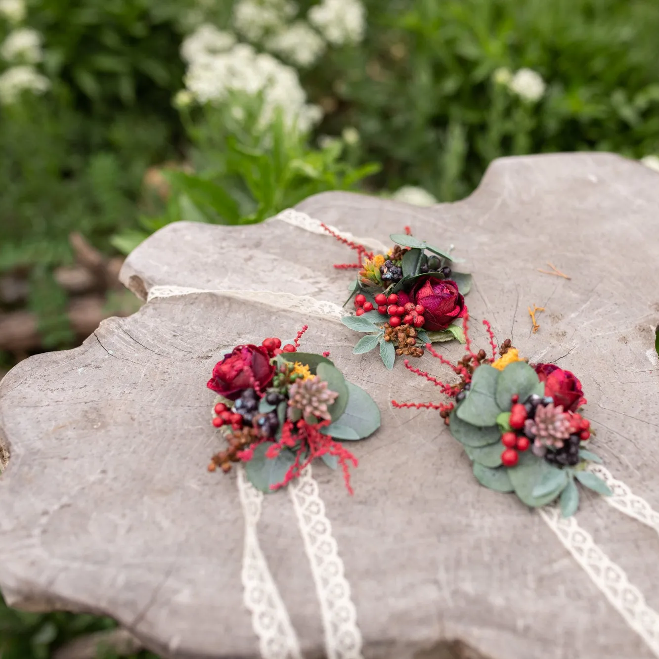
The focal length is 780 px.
Width-wise, the white lace ribbon at pixel (326, 571) comes in at 13 millimetres.
Lengthwise, the white wildflower at pixel (252, 84) comes in at around 117 millimetres.
The length of the flower corsage at pixel (518, 424) is about 107 millimetres.
From the lace trim at pixel (260, 298) to the red coral-like sprig at pixel (310, 450) it is 106 millimetres.
A grasp on the red coral-like sprig at pixel (310, 450) requires a jaw opening of about 38 millimetres.
